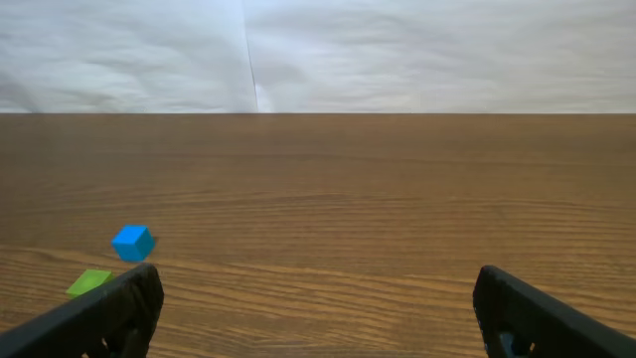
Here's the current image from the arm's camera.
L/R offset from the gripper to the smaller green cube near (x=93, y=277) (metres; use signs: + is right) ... -0.202
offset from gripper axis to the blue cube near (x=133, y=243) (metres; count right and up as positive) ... [-0.191, -0.138]
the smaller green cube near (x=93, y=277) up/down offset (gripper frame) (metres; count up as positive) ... -0.138
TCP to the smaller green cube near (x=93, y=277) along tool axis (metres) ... 0.137
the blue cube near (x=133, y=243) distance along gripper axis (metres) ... 0.185
